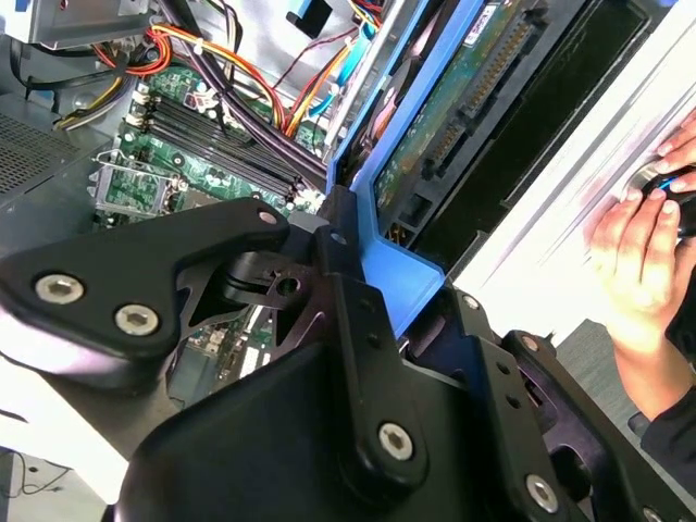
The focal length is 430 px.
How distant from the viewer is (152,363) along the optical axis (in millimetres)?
64

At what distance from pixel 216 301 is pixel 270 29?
30.9cm

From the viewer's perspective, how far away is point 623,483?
80 millimetres

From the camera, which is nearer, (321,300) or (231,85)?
(321,300)

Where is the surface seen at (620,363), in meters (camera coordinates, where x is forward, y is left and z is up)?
(0.583, -0.375, -0.144)

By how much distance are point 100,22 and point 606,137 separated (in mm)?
409

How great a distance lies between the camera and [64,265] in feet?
0.22

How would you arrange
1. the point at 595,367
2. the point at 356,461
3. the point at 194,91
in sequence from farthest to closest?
the point at 595,367 → the point at 194,91 → the point at 356,461

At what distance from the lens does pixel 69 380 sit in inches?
2.48

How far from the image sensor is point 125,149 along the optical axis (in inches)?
14.79

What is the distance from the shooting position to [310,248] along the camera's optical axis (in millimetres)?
113

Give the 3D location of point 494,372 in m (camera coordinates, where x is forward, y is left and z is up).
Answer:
(0.090, -0.031, -0.024)

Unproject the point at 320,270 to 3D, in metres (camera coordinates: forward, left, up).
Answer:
(0.101, 0.006, -0.003)

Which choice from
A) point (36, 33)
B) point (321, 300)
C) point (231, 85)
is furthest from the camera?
point (231, 85)

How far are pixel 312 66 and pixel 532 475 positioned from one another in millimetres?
353

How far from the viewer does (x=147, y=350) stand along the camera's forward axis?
0.06 m

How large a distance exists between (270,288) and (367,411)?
51 mm

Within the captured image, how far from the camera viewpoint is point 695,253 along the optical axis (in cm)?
38.4

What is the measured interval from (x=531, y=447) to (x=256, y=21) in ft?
1.19

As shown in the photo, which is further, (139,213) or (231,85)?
(139,213)

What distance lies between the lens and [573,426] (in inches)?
3.76

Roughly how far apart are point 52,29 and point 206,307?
8.02 inches

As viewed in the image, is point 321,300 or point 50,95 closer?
point 321,300
